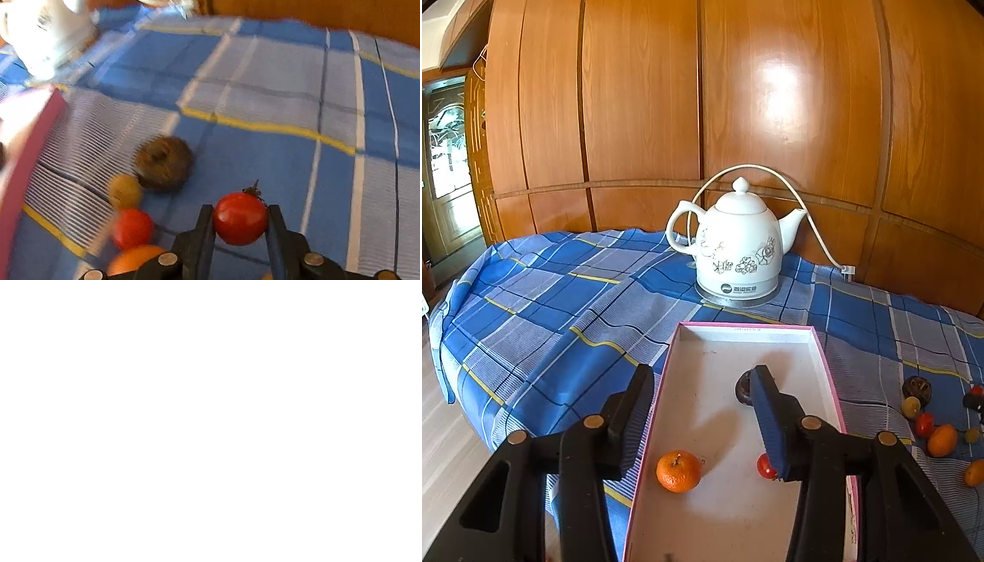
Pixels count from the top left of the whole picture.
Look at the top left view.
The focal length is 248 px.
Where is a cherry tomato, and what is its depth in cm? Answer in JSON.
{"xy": [240, 218], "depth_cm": 10.4}
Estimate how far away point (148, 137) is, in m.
0.214
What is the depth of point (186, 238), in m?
0.091
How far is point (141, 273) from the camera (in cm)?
6.8
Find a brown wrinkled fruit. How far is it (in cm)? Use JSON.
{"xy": [164, 162], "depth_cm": 17.2}
